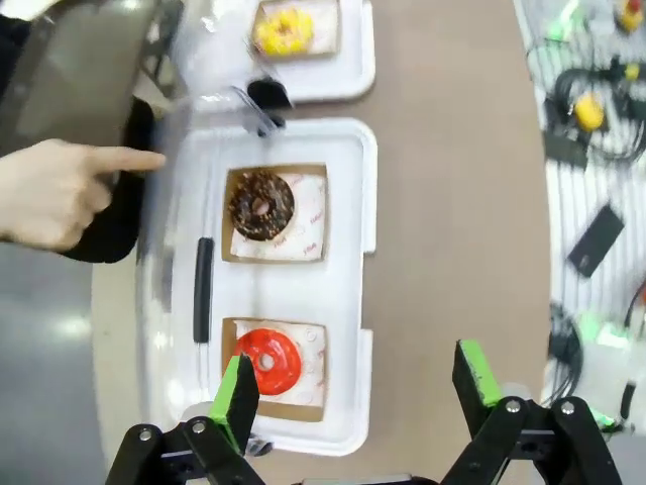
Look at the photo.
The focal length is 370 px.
| distance between pixel x=367, y=169 and pixel x=175, y=176 (centimetres) | 29.1 |
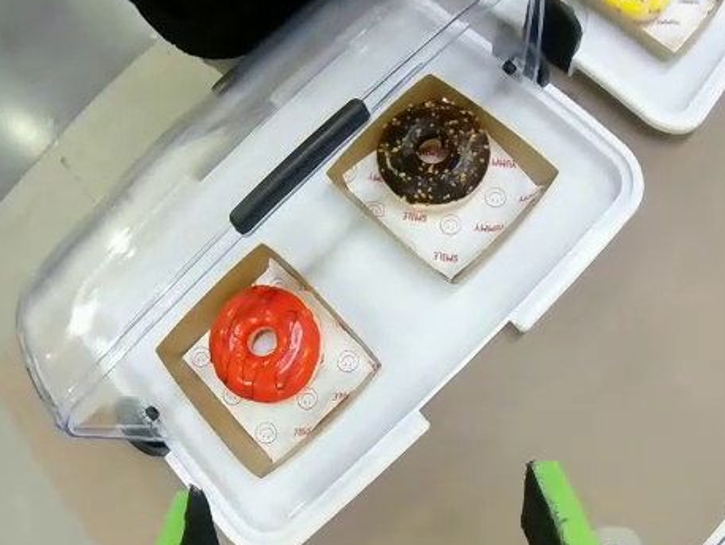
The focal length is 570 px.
| distance between pixel x=67, y=493 and pixel x=464, y=379 (centimetres) | 38.3 |
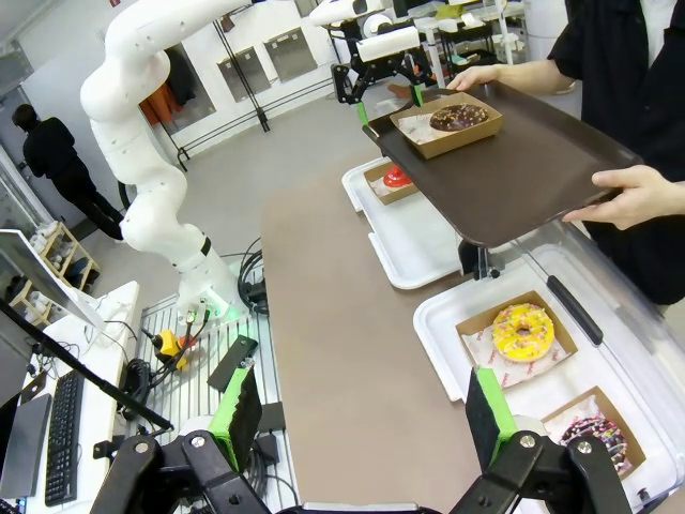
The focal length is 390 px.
| distance between pixel x=255, y=103 and pixel x=273, y=76 (centimetres) | 35.6 |
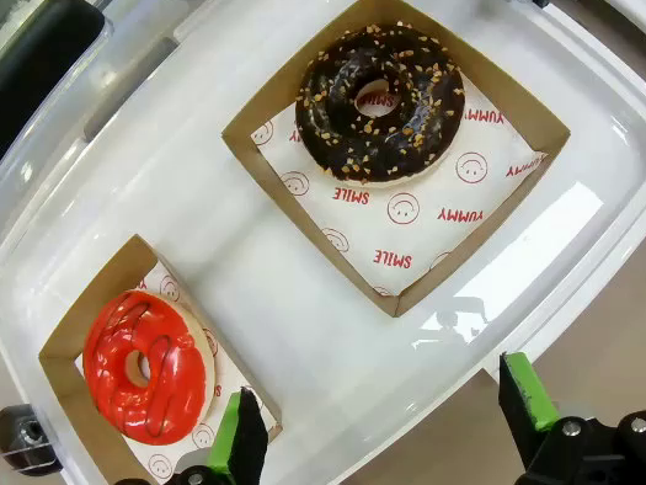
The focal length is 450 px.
| distance between pixel x=546, y=440 and pixel x=319, y=19 (centimetres) | 27.5 |
